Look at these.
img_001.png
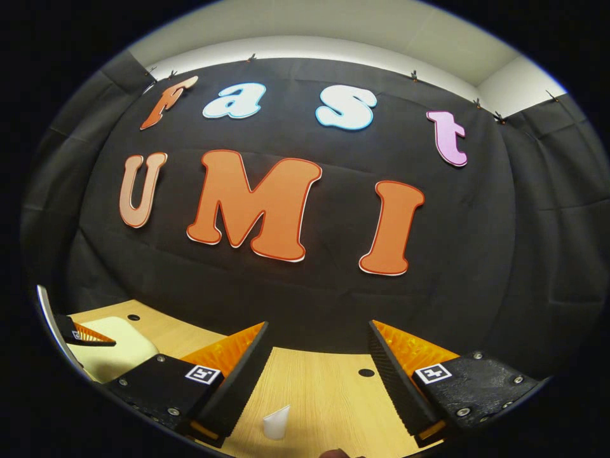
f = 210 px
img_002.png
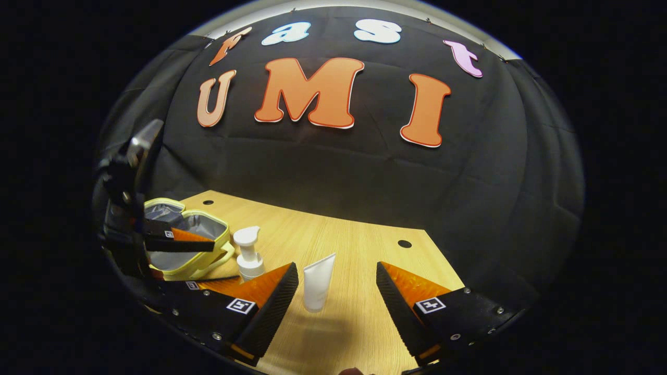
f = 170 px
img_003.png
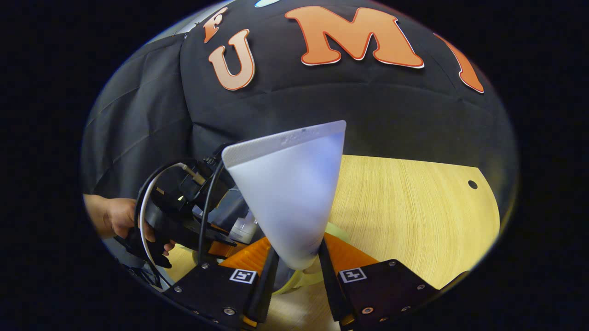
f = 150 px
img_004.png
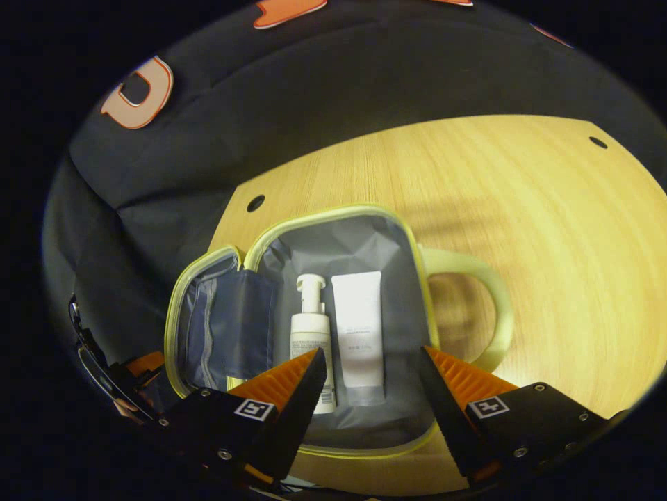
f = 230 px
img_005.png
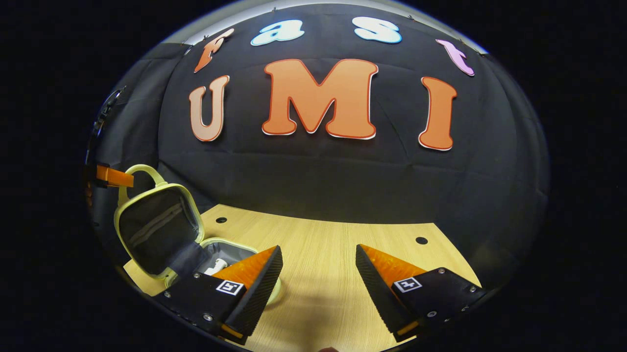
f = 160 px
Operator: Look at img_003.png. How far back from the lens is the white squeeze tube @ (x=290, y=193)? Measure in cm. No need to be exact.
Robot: approx. 7 cm
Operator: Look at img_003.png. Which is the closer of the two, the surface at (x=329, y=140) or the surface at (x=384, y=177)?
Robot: the surface at (x=329, y=140)
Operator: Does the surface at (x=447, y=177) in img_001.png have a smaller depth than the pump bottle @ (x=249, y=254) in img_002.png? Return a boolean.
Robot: false
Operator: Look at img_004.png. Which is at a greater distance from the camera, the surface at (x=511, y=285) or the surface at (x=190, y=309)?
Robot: the surface at (x=190, y=309)
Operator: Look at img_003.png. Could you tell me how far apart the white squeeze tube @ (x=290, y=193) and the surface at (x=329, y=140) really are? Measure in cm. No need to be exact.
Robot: approx. 4 cm
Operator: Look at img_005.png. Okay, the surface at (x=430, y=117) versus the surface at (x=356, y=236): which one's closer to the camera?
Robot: the surface at (x=430, y=117)
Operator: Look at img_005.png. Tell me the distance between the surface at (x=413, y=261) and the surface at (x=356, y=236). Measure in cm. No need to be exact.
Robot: approx. 24 cm
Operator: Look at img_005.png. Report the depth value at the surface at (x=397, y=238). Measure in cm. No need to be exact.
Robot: approx. 50 cm
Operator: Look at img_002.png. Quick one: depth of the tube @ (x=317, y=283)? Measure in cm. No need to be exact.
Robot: approx. 22 cm
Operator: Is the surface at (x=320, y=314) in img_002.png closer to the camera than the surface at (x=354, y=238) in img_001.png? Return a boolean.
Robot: true
